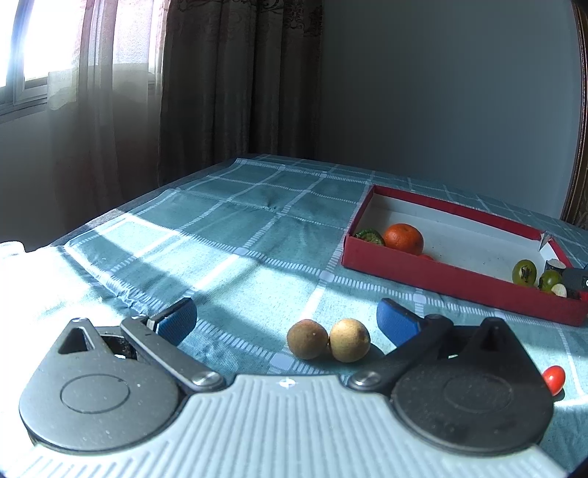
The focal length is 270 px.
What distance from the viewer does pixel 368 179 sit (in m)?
0.559

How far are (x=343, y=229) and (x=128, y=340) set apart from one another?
0.937ft

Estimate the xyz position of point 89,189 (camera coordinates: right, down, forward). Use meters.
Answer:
(-0.541, -0.119, 0.599)

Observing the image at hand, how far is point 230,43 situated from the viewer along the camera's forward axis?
0.694m

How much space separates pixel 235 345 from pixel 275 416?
129 mm

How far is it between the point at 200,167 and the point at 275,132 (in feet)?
1.078

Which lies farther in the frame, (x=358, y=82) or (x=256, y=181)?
(x=358, y=82)

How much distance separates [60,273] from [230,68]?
777 mm

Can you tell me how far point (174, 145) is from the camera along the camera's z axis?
0.806 meters

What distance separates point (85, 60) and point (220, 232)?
25.57 inches

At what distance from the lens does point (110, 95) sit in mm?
541

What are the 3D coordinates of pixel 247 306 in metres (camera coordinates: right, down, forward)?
(-0.031, 0.056, 0.205)

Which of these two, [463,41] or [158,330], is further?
[463,41]

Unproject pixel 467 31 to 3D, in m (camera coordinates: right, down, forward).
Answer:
(0.753, -0.847, 0.714)

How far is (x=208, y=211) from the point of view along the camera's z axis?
0.358m

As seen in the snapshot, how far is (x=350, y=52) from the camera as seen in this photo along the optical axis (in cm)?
106.0

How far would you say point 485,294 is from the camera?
0.203 m

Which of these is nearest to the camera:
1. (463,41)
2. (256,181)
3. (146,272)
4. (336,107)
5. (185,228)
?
(146,272)

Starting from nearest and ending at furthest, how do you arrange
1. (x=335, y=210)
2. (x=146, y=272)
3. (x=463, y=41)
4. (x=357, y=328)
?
1. (x=357, y=328)
2. (x=146, y=272)
3. (x=335, y=210)
4. (x=463, y=41)

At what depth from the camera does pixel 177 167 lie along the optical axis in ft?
2.734

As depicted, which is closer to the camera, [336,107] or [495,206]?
[495,206]

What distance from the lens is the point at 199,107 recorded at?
0.784 m

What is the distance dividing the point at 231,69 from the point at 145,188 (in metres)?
0.457
